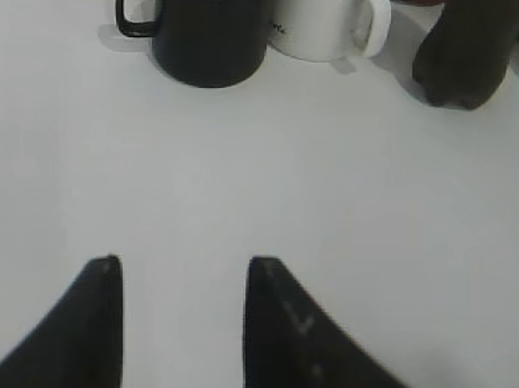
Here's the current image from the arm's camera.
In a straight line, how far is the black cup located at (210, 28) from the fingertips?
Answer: 13.9 inches away.
